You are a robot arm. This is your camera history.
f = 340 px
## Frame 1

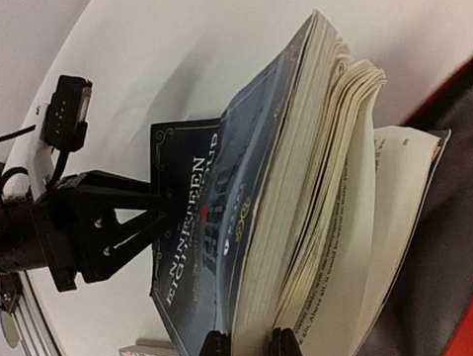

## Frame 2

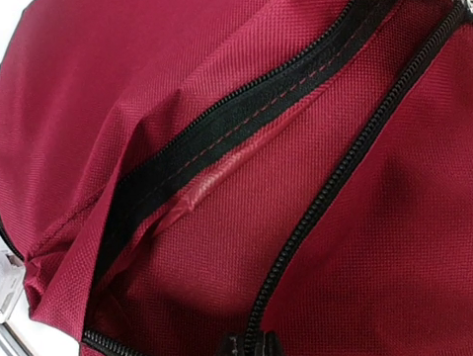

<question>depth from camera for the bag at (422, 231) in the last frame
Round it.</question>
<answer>13 cm.</answer>
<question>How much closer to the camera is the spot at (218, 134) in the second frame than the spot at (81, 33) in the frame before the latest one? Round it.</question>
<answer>33 cm.</answer>
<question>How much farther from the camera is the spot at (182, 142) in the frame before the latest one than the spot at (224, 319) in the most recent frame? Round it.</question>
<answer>13 cm.</answer>
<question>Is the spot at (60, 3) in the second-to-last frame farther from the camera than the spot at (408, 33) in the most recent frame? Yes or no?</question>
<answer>Yes.</answer>
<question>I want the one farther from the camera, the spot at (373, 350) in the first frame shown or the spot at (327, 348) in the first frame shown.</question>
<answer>The spot at (373, 350) in the first frame shown.</answer>
